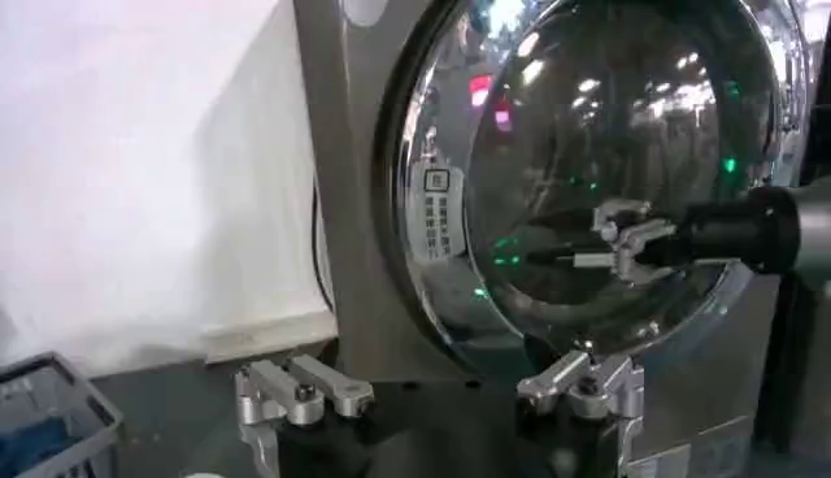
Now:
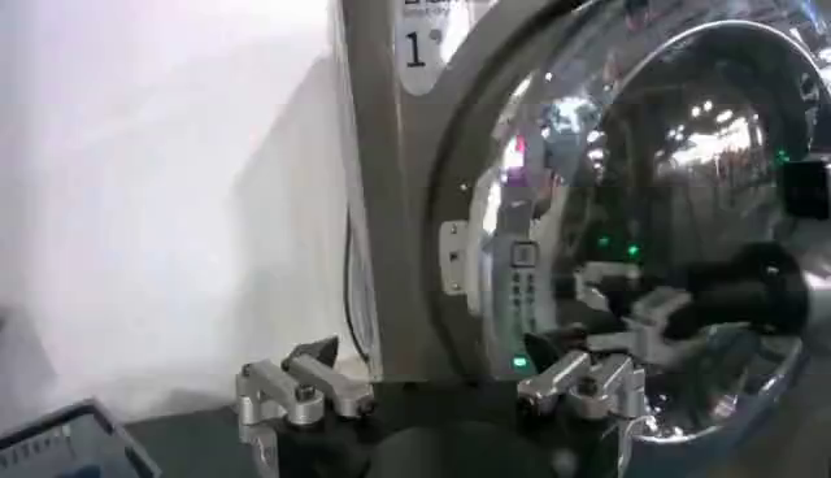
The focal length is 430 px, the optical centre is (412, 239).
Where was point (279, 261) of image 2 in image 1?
[245, 215]
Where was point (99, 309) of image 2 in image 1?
[56, 264]
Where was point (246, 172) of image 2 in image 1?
[206, 121]
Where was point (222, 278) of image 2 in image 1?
[186, 232]
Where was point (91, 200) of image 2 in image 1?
[38, 149]
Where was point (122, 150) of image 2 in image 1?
[69, 95]
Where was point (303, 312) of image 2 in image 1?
[271, 266]
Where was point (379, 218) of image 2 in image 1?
[328, 160]
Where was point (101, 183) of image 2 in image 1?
[48, 131]
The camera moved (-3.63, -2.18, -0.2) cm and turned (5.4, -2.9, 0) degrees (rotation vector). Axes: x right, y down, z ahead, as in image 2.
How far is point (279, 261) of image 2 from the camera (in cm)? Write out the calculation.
In image 1: (245, 215)
Lens distortion: small
With the camera's turn undone = (245, 215) rotated by (-5.4, 2.9, 0) degrees = (270, 256)
Parallax in x = 270 - 279 = -9 px, too small to triangulate
Estimated depth: about 159.5 cm
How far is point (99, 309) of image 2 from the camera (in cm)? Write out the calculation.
In image 1: (56, 264)
Lens distortion: small
With the camera's turn undone = (56, 264) rotated by (-5.4, 2.9, 0) degrees = (88, 303)
Parallax in x = 88 - 99 = -11 px
Pixels from centre = 88 - 412 = -324 px
Depth = (focal length * move right - pixels from centre * move ahead) / parallax = (430 * (-3.63) - (-324) * (-0.2)) / (-11) = (-1560.9 - 64.8) / (-11) = -1625.7 / (-11) = 147.8 cm
